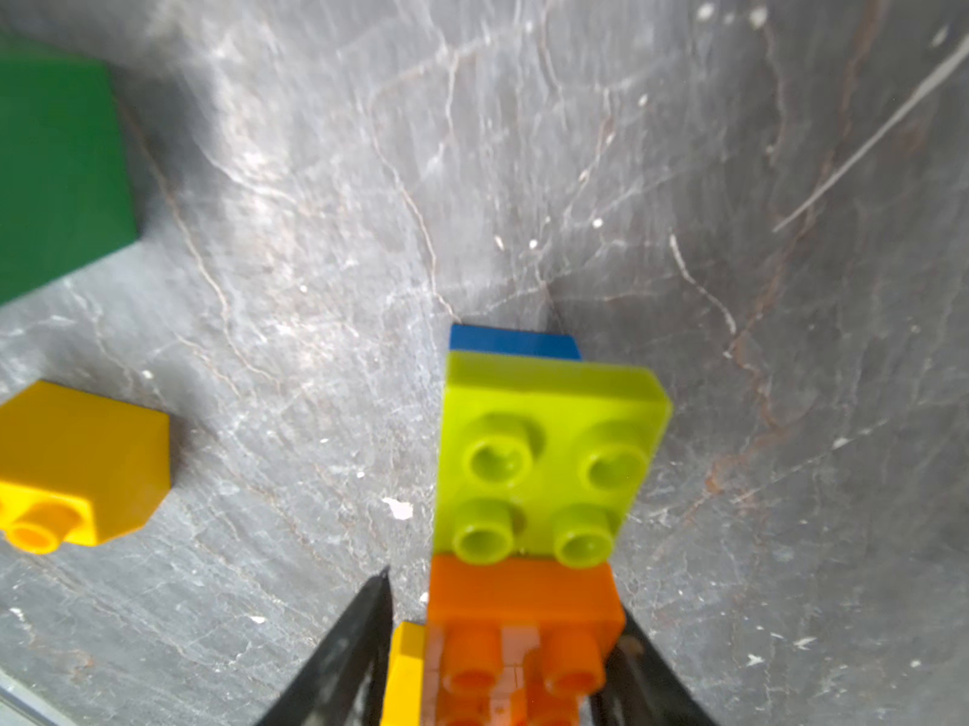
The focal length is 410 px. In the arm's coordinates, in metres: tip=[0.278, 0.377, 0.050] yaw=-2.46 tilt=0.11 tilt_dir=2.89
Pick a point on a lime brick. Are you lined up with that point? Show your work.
Lime brick: at (31, 185)
Where the gripper would land: (487, 470)
Gap right in the image ≈ -0.077 m
Gap up in the image ≈ 0.081 m
Image right, in the arm's axes = (cos(yaw), sin(yaw)) = (cos(-2.46), sin(-2.46)) = (-0.777, -0.630)
Image up, in the arm's axes = (-sin(yaw), cos(yaw)) = (0.630, -0.777)
Move = gap right * image right + gap up * image up = -0.077 * (-0.777, -0.630) + 0.081 * (0.630, -0.777) = (0.111, -0.014) m
Goal = tip + move = (0.278, 0.377) + (0.111, -0.014) = (0.389, 0.363) m
Length of the move = sqrt(0.111^2 + (-0.014)^2) = 0.112 m
Lined up (within 0.02 m)? 0.112 >= 0.02, so no
